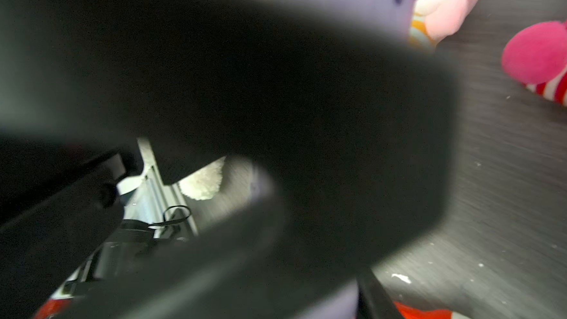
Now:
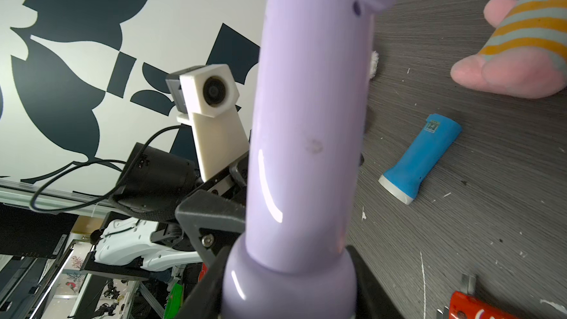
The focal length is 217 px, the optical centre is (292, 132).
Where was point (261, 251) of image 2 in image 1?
moved
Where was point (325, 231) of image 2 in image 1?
moved
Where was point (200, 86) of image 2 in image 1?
moved
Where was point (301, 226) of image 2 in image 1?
moved
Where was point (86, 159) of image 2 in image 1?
out of view
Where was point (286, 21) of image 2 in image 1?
moved
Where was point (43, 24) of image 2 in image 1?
out of view
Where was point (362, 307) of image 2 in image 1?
on the gripper
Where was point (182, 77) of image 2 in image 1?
moved
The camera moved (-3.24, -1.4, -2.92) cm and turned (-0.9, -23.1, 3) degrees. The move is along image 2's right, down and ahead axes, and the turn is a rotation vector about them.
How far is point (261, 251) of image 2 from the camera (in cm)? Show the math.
Same point in image 1: it moved, so can't triangulate
Depth by eye ≈ 6.4 cm
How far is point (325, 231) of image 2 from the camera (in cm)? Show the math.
Same point in image 1: it moved, so can't triangulate
Depth by eye ≈ 6.2 cm
